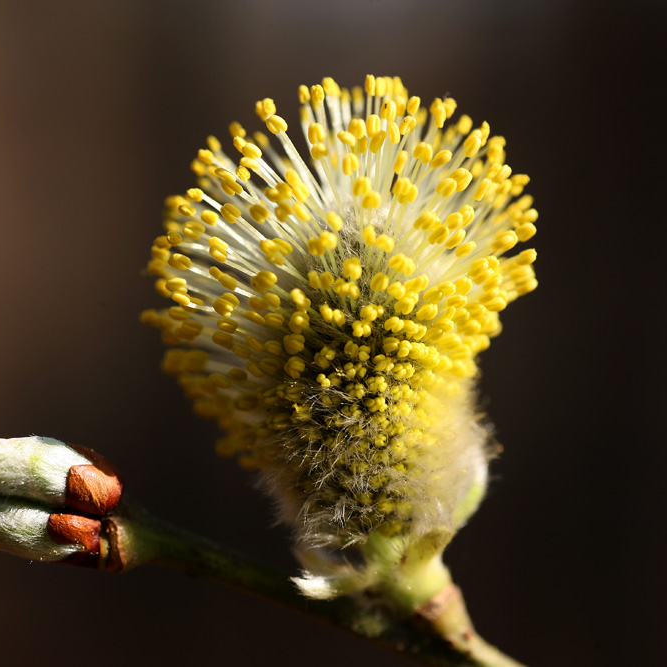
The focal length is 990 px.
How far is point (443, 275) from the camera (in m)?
0.059
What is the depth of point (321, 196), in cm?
6.1
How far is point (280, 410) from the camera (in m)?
0.059
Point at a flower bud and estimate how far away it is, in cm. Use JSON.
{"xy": [40, 472], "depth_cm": 5.4}
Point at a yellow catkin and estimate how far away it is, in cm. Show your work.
Position in the image: (348, 303)
Edge pixels: (340, 547), (348, 91)
Apparent span = √((348 - 340)² + (547 - 91)²) = 456 px
Real span ≈ 2.7 cm
Depth = focal length × real span / apparent span = 990 × 2.7 / 456 = 5.9 cm
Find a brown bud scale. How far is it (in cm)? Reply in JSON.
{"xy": [93, 485], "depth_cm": 5.5}
